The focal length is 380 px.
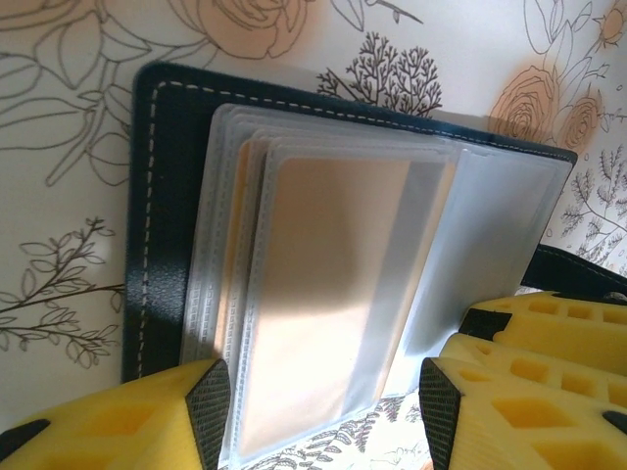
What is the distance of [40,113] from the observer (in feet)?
0.206

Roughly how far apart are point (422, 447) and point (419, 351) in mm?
88

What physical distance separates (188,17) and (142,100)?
0.017 metres

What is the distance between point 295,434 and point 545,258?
0.133 m

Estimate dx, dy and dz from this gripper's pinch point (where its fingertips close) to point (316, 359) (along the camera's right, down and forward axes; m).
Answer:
(-0.002, 0.000, 0.013)

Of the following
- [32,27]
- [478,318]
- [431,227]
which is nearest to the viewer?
[32,27]

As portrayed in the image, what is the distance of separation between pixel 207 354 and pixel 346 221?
0.045 metres

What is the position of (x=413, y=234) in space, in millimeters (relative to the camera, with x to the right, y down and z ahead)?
(28, 0, 111)

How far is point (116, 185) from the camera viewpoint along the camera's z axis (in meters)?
0.073

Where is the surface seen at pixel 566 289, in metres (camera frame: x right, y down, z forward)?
(0.114, 0.025, 0.173)

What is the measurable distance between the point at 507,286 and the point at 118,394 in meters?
0.153

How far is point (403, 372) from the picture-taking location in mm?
147

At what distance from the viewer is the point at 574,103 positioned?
0.481 feet

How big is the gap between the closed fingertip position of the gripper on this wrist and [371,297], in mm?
27

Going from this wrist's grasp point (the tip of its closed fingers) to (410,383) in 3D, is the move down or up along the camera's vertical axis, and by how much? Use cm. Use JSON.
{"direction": "down", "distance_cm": 2.7}

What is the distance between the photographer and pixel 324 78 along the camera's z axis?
0.087m

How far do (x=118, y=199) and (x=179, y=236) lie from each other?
1.4 centimetres

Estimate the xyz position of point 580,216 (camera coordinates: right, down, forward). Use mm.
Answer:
(133, -9, 191)

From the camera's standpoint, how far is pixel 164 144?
0.071 metres

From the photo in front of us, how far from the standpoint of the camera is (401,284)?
117mm

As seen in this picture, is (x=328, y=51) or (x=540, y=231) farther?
(x=540, y=231)

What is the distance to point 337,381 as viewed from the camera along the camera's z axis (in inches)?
4.62

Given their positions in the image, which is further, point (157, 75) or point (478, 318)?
point (478, 318)

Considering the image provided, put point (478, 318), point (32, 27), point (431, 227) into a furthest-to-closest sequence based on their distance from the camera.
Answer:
point (478, 318) > point (431, 227) > point (32, 27)

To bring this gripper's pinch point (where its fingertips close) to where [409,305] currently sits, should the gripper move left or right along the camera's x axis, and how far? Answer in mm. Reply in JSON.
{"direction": "right", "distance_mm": 29}

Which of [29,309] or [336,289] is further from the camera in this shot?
[336,289]

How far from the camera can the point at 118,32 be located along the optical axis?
6.4 centimetres
